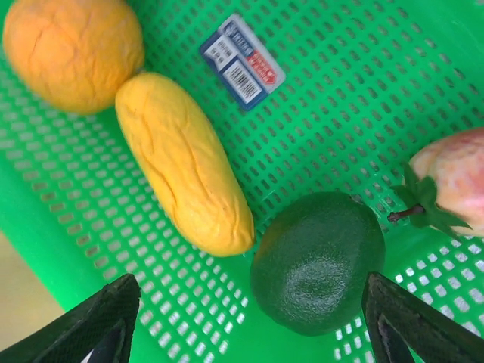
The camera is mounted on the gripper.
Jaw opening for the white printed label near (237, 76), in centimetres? Around 1.4 centimetres.
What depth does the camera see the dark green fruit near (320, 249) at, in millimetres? Around 141 millimetres.
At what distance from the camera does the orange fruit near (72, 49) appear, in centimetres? Around 15.6 centimetres.
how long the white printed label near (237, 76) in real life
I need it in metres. Around 0.026 metres.
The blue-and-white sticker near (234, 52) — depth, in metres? Around 0.192 metres.
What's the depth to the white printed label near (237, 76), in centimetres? Around 19.3 centimetres.
